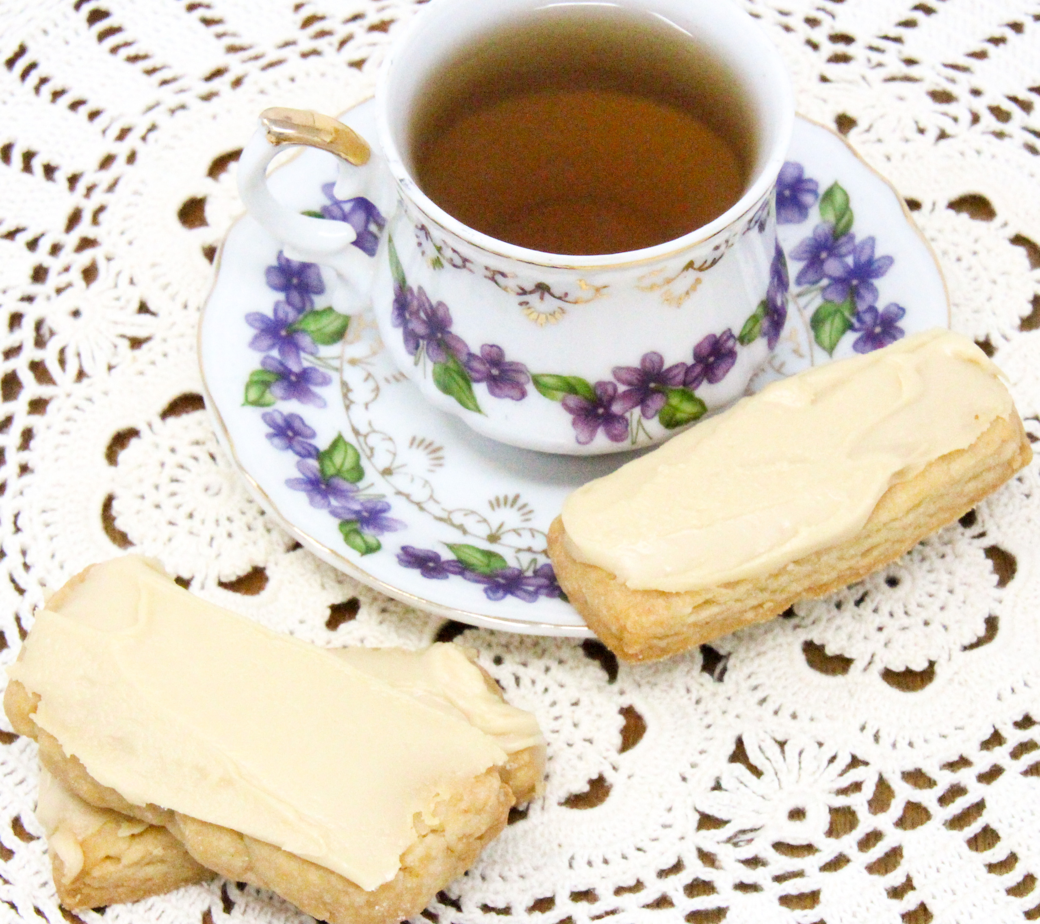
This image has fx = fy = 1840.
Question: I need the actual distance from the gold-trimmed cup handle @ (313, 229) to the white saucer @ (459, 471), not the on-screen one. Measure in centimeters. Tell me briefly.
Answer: Looks like 5.1 cm.

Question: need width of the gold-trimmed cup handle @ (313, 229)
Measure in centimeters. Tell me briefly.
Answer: About 2.4 cm across.

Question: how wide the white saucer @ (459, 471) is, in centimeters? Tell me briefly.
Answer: 13.2 cm

